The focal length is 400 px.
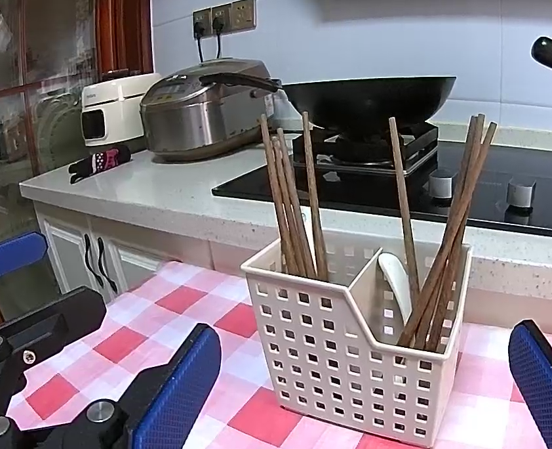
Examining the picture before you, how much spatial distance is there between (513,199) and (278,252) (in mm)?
298

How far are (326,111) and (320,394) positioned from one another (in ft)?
1.497

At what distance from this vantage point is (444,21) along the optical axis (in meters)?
0.791

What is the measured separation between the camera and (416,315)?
26.3cm

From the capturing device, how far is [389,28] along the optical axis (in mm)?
873

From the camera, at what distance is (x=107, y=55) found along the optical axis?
1300mm

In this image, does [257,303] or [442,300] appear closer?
[442,300]

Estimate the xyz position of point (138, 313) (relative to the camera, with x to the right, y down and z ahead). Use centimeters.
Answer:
(-19.1, 11.7, 51.8)

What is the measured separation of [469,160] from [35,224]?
1.447 m

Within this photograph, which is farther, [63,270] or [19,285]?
[19,285]

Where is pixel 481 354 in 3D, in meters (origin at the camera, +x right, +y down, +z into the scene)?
(0.201, 0.133, 0.353)

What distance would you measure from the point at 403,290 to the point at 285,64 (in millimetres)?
930

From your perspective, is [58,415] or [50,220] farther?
[50,220]

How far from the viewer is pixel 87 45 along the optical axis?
1281 millimetres

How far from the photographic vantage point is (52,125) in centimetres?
126.5

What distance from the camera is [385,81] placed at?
533 millimetres

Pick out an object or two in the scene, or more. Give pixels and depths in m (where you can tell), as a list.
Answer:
- brown wooden glass door (0, 51)
- white perforated plastic caddy (354, 346): 0.258 m

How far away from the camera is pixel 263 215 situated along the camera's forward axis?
0.530 meters
